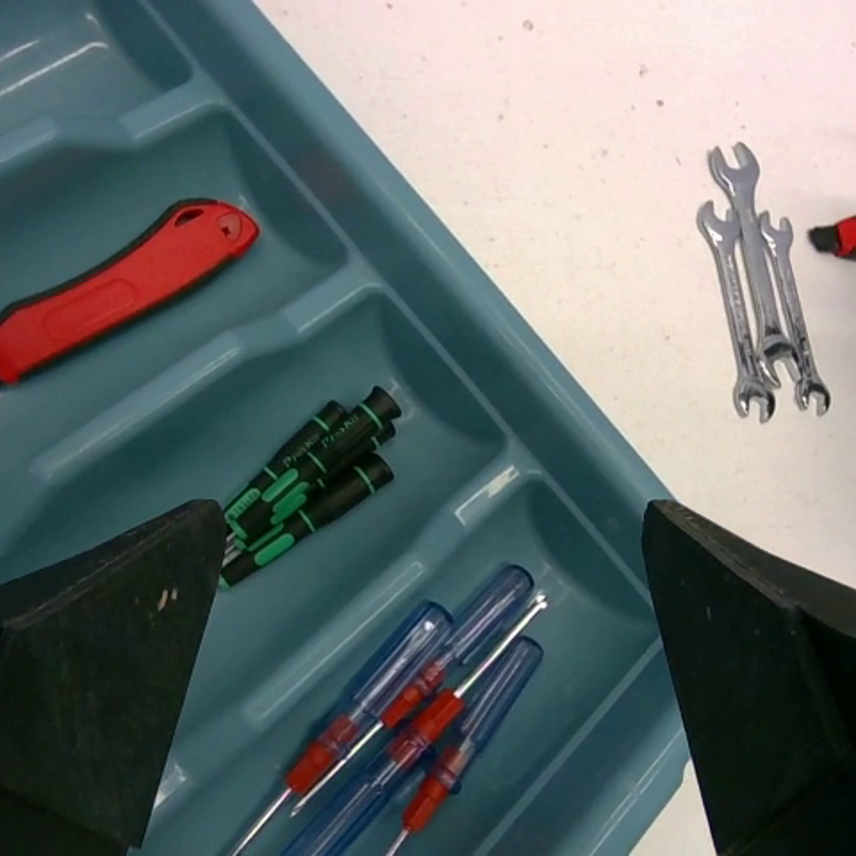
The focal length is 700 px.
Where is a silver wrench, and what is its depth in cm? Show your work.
Position in the image: (721, 232)
Edges: (716, 215), (753, 400)
Span in the image = √((753 − 716)² + (400 − 215)²) = 189 px
Physical span ≈ 13.3 cm
Depth = focal length × physical span / span in the image = 700 × 13.3 / 189 = 49.3 cm
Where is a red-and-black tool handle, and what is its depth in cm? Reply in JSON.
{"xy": [197, 236], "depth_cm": 34.3}
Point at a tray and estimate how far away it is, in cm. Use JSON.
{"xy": [50, 123], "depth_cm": 28.4}
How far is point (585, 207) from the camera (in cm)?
45.5
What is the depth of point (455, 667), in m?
0.343
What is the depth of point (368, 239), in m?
0.328
